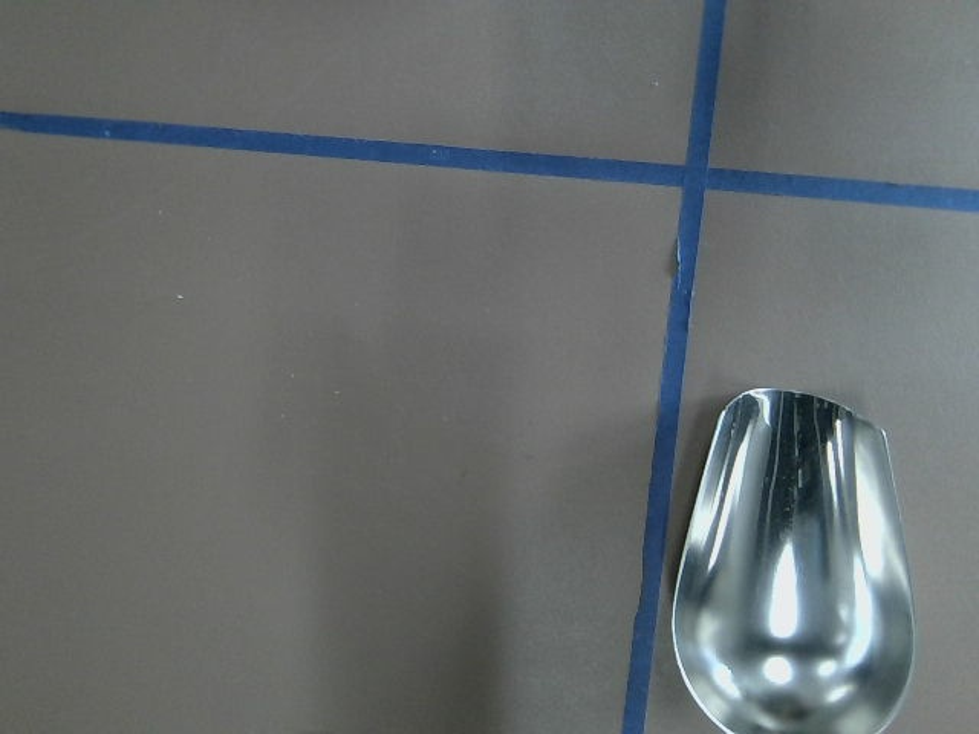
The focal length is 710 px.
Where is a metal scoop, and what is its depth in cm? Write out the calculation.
Position in the image: (788, 558)
Edge pixels: (681, 561), (906, 561)
Size in pixels = 906 - 681 = 225 px
True size ≈ 9.5 cm
Depth = focal length · true size / size in pixels = 710 · 9.5 / 225 = 30.0 cm
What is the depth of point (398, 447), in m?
0.34
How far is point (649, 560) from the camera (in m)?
0.33
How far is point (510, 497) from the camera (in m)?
0.34
